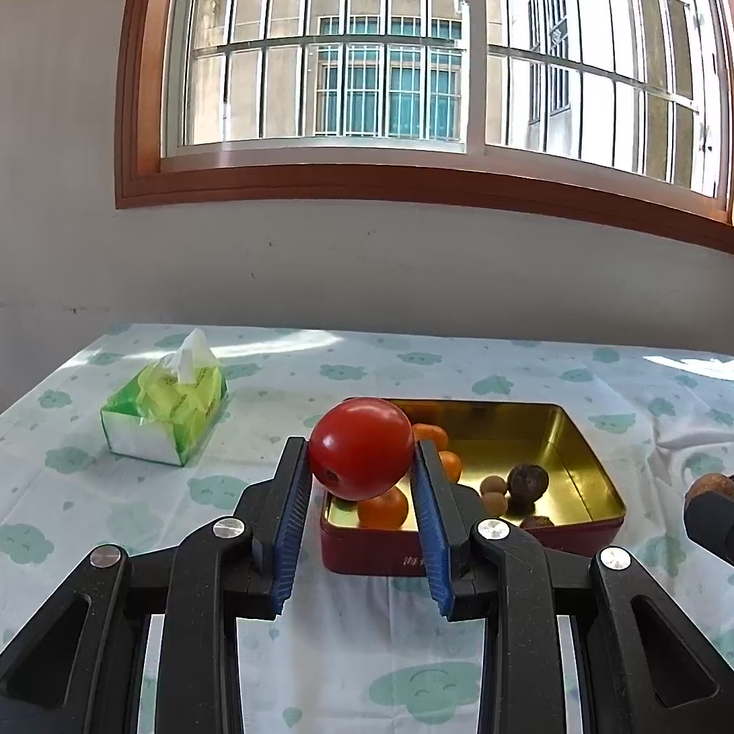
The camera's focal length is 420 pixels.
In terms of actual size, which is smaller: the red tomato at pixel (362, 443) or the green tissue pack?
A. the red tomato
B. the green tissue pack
A
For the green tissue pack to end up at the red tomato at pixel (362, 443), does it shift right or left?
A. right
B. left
A
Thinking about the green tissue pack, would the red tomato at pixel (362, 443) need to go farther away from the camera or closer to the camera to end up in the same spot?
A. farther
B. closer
A
